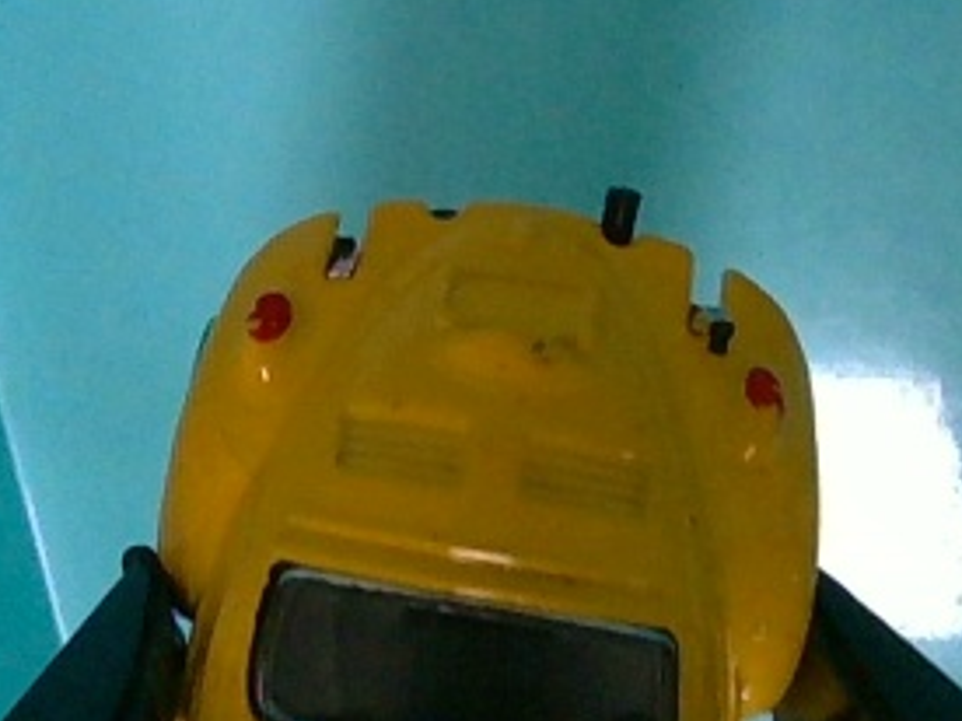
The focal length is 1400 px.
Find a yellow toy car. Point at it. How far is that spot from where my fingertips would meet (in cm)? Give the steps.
Where the fingertips would meet: at (446, 566), depth ~ 10.2 cm
Yellow toy car: at (491, 498), depth ~ 8.3 cm
Ahead = object depth - fingertip depth = 8.3 - 10.2 = -1.9 cm
Right of the fingertips ~ 0.1 cm
Down from the fingertips ~ -0.8 cm
Total distance = sqrt(ahead**2 + right**2 + down**2) = sqrt((-1.9)**2 + 0.1**2 + (-0.8)**2) = 2.1 cm
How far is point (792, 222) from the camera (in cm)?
17.8
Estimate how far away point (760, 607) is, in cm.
8.3
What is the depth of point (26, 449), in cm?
23.1
